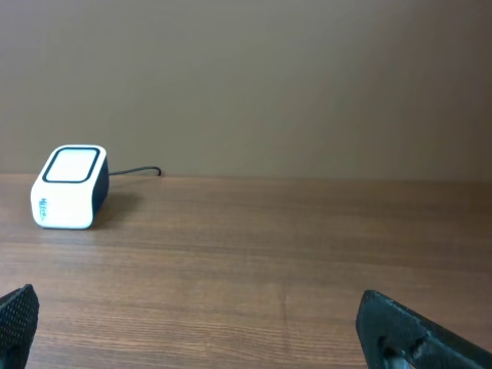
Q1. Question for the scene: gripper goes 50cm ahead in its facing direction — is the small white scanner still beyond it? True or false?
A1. False

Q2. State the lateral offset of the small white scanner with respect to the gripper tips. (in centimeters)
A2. left 18.1

